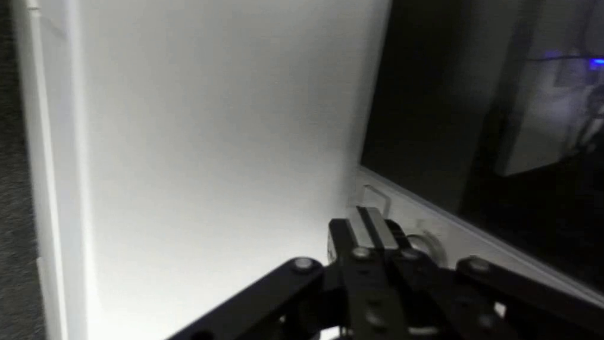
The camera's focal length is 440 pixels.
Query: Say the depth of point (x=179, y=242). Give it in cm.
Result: 27.5
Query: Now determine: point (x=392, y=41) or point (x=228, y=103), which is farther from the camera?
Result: point (x=392, y=41)
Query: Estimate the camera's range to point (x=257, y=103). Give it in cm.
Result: 27.2
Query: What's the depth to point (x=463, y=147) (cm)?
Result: 26.6
